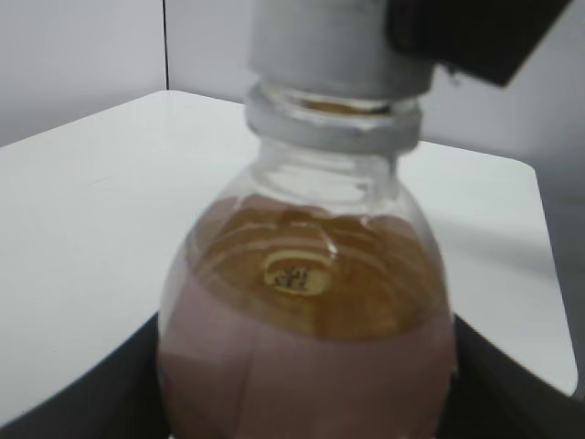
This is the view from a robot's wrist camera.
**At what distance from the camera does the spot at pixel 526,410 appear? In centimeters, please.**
7.0 centimeters.

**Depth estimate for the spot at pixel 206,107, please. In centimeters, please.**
64.4 centimeters.

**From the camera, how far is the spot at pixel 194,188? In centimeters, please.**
43.4 centimeters.

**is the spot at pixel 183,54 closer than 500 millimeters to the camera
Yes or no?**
No.

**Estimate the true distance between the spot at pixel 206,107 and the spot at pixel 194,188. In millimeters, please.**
245 millimeters.

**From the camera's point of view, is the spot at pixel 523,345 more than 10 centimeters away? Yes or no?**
Yes.

